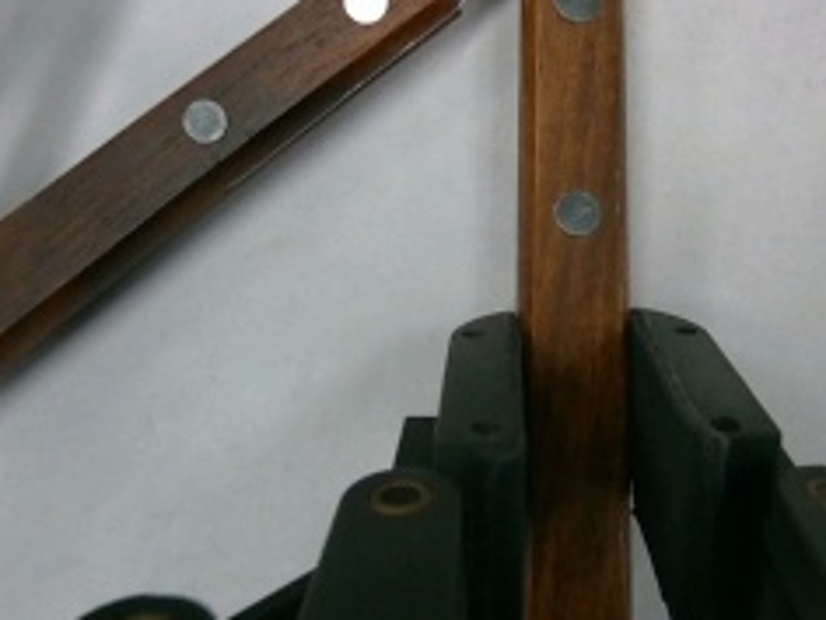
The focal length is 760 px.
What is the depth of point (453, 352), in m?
0.09
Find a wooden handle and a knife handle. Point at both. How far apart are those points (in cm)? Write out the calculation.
Wooden handle: at (575, 267), depth ~ 8.8 cm
Knife handle: at (8, 288), depth ~ 10.2 cm
Offset across the image ~ 7.6 cm
Depth offset = 10.2 - 8.8 = 1.4 cm
Total distance = sqrt(offset across the image**2 + depth offset**2) = sqrt(7.6**2 + 1.4**2) = 7.7 cm
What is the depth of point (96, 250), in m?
0.10
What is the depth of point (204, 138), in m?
0.10
